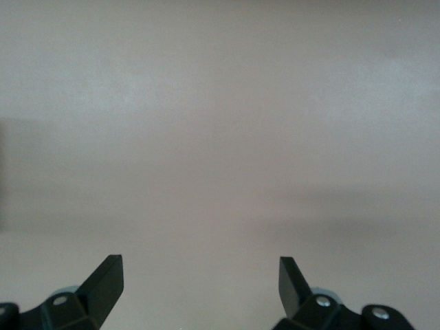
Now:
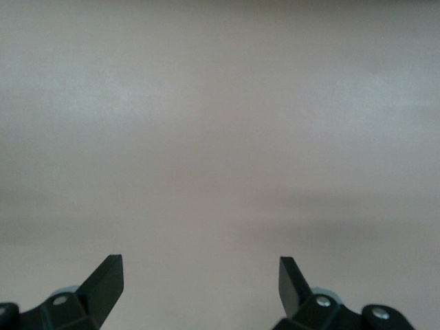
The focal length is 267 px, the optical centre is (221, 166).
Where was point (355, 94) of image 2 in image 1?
[370, 80]
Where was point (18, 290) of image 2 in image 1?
[35, 276]
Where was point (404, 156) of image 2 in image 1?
[421, 144]
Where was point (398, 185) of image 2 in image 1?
[414, 174]
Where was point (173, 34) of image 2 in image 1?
[183, 21]
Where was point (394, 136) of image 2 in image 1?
[411, 123]
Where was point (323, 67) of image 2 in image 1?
[337, 52]
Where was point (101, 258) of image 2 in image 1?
[113, 247]
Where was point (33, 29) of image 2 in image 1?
[44, 19]
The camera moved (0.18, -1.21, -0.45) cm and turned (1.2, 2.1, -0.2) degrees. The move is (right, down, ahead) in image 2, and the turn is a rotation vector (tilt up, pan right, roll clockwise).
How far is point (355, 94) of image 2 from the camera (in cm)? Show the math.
Match in image 1: (370, 80)
Lens distortion: small
Corrected for the turn = (370, 80) rotated by (-1.2, -2.1, 0.2) degrees = (357, 88)
Disparity in y = 88 - 94 = -6 px, too small to triangulate
Estimated depth ≈ 55.7 cm
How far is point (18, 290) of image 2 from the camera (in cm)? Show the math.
Match in image 1: (35, 276)
Lens distortion: small
Corrected for the turn = (35, 276) rotated by (-1.2, -2.1, 0.2) degrees = (18, 285)
Disparity in y = 285 - 290 = -5 px, too small to triangulate
Estimated depth ≈ 58.5 cm
